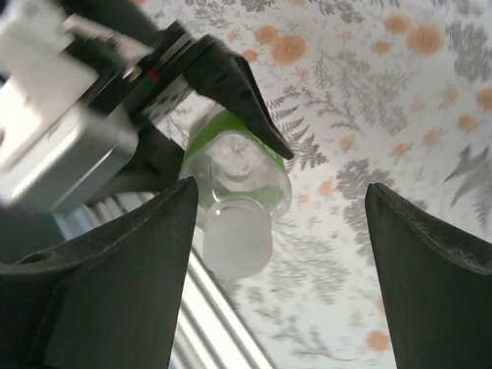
Query: Is the white cap small enough across to fit a 50 mm opening?
Result: Yep.
